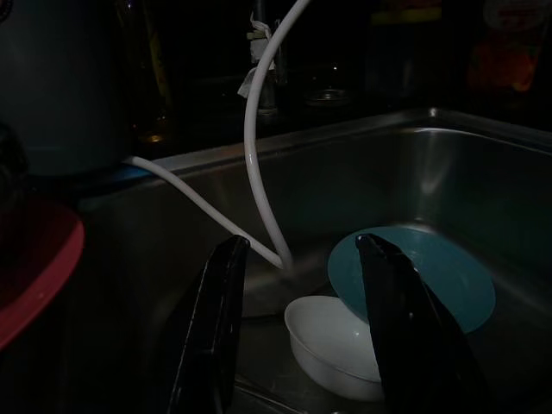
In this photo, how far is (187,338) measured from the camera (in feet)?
0.22

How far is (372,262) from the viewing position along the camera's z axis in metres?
0.10

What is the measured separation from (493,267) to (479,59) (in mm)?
297

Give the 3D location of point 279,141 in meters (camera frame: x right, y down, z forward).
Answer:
(0.004, -0.080, 0.454)

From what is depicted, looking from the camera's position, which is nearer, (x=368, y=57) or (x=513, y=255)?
(x=513, y=255)

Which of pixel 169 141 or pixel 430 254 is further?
pixel 430 254

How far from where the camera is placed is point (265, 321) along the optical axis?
0.44m

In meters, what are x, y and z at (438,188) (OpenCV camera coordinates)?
(0.242, -0.024, 0.523)

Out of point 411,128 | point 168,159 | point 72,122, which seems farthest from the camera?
point 411,128

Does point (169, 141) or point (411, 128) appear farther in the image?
point (411, 128)

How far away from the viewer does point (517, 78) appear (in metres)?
0.49

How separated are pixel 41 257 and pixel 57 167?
6.05 inches

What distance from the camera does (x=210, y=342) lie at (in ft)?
0.22

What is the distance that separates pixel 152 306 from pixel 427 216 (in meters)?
0.42

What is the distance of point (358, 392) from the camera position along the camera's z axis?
1.104ft

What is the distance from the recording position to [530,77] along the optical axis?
0.49 metres

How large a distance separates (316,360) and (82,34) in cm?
36.3

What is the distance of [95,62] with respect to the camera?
0.33 meters

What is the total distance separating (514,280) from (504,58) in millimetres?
304

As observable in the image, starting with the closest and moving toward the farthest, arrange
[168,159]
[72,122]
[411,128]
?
[72,122]
[168,159]
[411,128]

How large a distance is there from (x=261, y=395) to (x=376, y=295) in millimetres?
325

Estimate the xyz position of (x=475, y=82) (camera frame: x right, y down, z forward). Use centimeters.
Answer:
(29.6, -18.1, 52.0)

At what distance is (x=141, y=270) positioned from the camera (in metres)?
0.40
